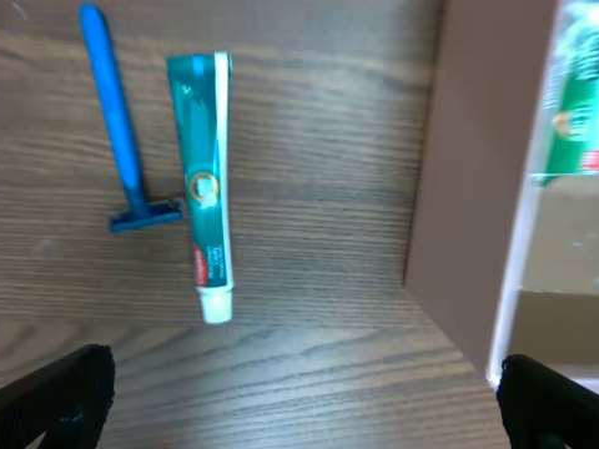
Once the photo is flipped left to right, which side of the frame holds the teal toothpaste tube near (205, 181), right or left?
right
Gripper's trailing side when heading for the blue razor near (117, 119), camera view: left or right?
right
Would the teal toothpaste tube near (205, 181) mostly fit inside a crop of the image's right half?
no
